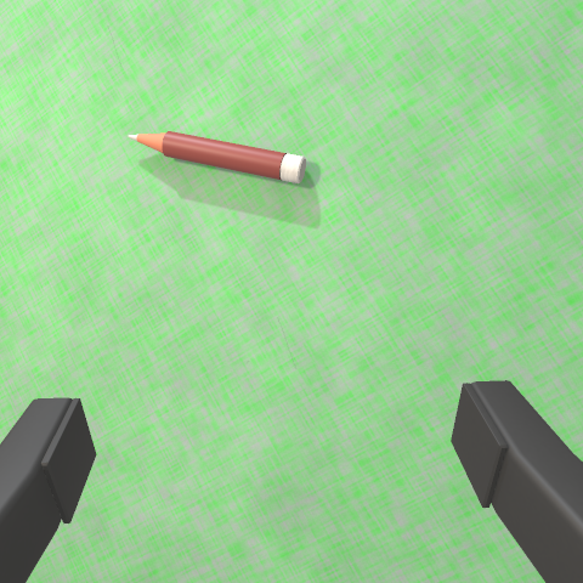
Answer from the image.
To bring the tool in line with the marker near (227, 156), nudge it left.
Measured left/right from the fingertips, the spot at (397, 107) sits 9 cm to the right.
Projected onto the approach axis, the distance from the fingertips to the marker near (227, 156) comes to 25 cm.
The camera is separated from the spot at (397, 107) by 31 cm.
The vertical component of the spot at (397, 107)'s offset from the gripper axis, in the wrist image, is 3 cm up.
